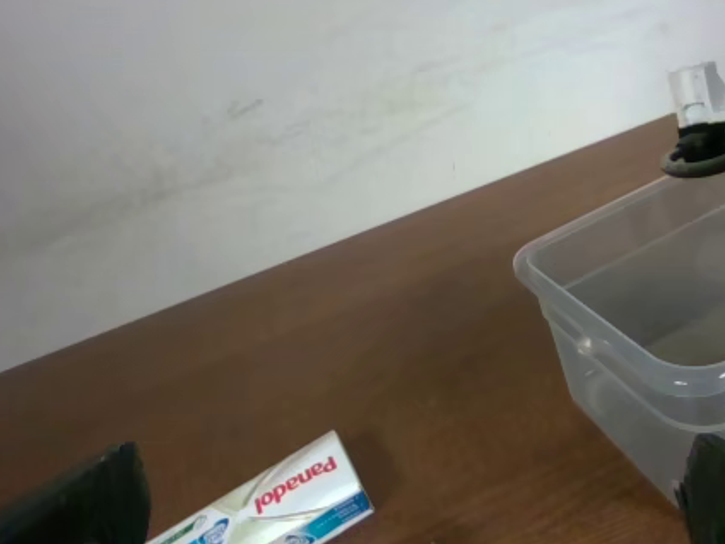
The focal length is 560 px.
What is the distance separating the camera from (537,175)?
1.972 ft

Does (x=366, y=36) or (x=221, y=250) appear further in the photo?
(x=221, y=250)

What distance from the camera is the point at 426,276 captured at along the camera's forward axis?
502mm

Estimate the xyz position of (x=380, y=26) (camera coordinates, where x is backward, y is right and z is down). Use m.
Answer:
(-0.544, 0.019, -0.241)

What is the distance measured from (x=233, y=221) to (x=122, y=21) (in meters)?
0.211

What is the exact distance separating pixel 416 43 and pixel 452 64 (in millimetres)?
43

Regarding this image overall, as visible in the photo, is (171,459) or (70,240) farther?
(70,240)

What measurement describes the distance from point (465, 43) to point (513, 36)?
5.1cm

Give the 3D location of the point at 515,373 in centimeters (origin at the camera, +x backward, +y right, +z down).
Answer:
(-35.2, 10.0, 6.6)

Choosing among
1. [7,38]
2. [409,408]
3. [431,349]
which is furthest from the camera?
[7,38]

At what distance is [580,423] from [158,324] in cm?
47.3

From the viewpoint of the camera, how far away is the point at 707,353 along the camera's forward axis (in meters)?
0.303

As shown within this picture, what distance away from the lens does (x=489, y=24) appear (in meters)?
0.552

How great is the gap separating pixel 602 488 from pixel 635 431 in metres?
0.036

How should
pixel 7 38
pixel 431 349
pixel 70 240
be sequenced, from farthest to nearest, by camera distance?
pixel 70 240 → pixel 7 38 → pixel 431 349

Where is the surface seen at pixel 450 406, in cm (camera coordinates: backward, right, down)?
(-34.9, 5.7, 8.5)

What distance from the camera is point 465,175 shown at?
619 millimetres

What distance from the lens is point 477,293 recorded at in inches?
17.57

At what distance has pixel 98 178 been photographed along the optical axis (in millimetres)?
582

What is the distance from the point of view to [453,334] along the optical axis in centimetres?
41.1

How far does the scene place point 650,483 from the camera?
252mm

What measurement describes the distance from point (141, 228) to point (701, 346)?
20.98 inches

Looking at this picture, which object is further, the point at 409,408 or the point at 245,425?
the point at 245,425
